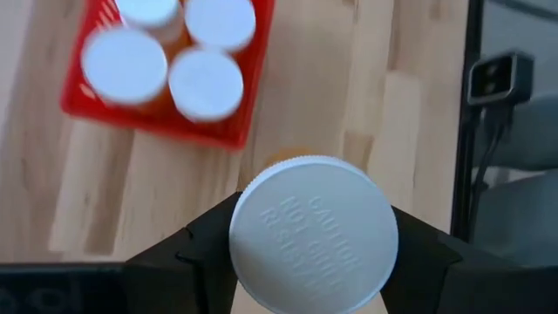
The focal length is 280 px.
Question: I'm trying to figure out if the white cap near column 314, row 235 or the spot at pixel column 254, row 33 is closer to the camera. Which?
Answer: The white cap near column 314, row 235.

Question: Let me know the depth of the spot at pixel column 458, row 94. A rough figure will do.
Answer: 0.31 m.

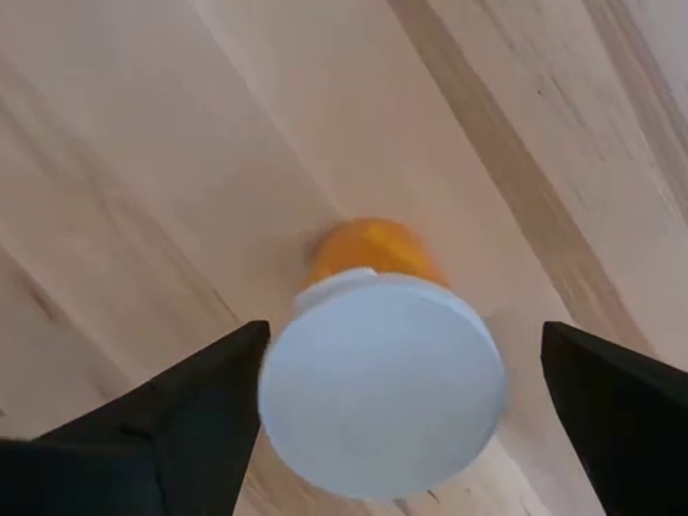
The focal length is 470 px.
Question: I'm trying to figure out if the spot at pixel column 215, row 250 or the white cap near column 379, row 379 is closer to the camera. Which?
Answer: The white cap near column 379, row 379.

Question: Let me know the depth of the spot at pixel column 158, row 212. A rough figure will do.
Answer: 0.14 m.

